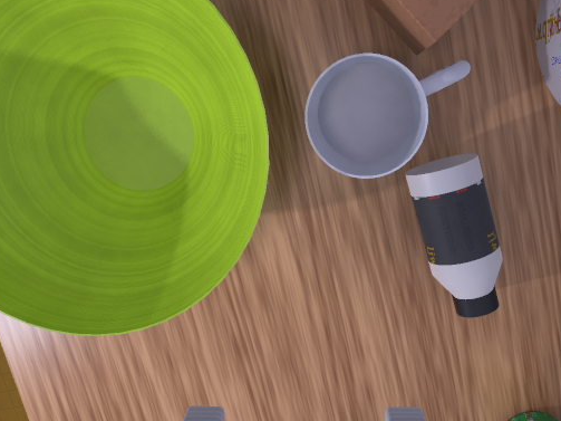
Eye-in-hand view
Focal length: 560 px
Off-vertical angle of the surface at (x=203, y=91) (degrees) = 43
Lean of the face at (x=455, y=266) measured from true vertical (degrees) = 67
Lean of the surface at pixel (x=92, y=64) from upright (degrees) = 45
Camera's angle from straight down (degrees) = 14
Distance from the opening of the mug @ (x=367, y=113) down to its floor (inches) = 2.5
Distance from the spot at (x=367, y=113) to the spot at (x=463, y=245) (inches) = 4.4
